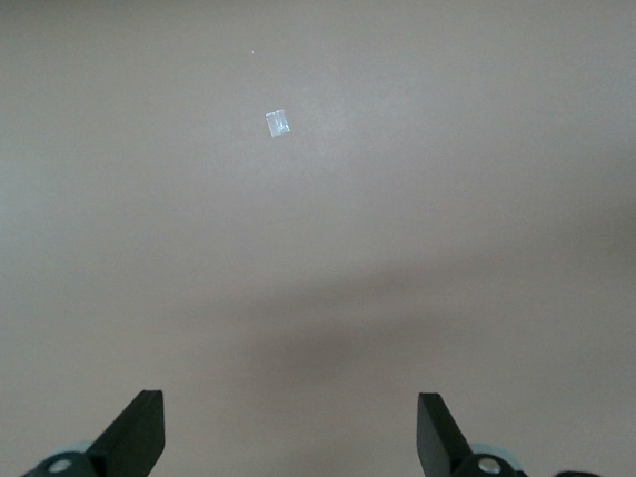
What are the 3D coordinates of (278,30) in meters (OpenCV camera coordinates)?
(-0.049, -0.259, 0.535)

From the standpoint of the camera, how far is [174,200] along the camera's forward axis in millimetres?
571

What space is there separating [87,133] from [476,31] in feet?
1.683

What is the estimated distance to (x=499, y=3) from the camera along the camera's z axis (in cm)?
51.9

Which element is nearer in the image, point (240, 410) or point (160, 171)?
point (160, 171)

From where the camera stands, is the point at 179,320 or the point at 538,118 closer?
the point at 538,118

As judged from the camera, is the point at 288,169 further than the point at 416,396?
No

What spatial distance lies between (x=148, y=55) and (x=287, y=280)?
1.118 ft

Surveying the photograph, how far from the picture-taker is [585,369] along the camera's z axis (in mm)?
579

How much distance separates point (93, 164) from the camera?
1.867ft

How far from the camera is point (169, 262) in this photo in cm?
58.4

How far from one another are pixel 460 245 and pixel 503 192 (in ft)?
0.280

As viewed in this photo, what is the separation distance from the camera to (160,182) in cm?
56.9

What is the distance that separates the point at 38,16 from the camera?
0.545 m

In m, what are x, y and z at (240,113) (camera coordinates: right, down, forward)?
(-0.099, -0.159, 0.551)

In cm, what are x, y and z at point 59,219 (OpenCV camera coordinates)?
(-35.1, -2.6, 58.2)

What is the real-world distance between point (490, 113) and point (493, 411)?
0.402m

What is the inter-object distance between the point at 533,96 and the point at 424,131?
0.141 meters

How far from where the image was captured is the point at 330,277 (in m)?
0.577

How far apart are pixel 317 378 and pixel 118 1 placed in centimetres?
55.6

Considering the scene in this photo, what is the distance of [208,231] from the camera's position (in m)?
0.575
